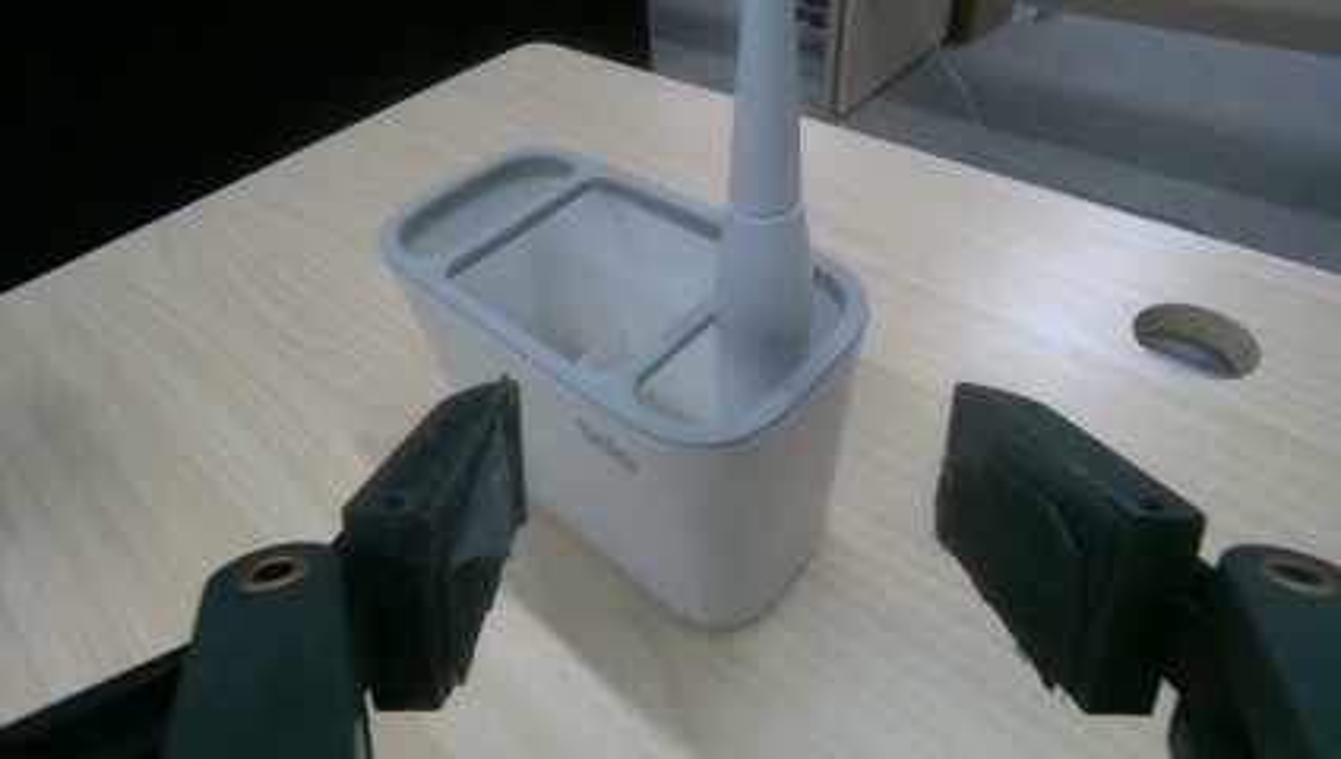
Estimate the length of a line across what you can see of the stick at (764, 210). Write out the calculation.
Actual span ≈ 1.6 cm
Edges: (725, 210), (801, 210)
Apparent span = 801 − 725 = 76 px
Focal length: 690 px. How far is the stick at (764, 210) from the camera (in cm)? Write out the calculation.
Depth = focal length × actual span ÷ apparent span = 690 × 1.6 ÷ 76 = 14.5 cm
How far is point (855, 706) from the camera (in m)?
0.219
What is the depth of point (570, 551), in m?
0.265
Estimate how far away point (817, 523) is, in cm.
23.8
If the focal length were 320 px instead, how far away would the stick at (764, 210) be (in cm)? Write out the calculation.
Depth = focal length × actual span ÷ apparent span = 320 × 1.6 ÷ 76 = 6.7 cm
